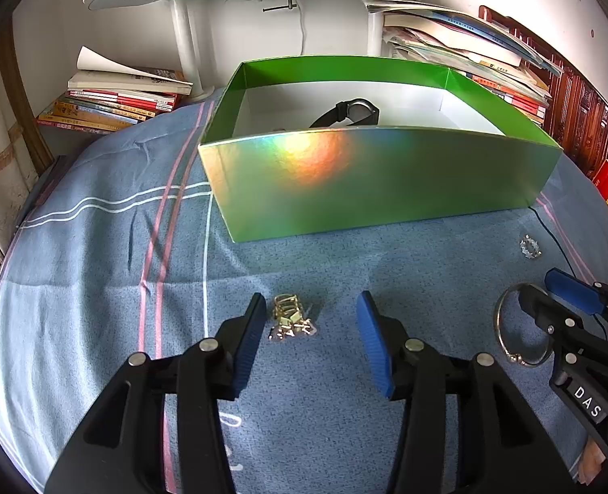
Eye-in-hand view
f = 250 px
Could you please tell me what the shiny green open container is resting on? A blue striped cloth
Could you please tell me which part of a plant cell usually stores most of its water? The large central vacuole usually stores most of a plant cell's water.
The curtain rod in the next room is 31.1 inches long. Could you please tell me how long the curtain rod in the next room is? The curtain rod in the next room is 31.1 inches long.
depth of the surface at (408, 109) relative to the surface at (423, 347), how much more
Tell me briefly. Estimated 20.1 cm.
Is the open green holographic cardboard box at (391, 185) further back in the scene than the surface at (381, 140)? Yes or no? Yes
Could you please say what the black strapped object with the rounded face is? It appears to be a black wristwatch.
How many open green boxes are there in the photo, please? One green box
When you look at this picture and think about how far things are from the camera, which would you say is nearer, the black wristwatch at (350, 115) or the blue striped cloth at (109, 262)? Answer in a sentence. Pretty sure it's the blue striped cloth.
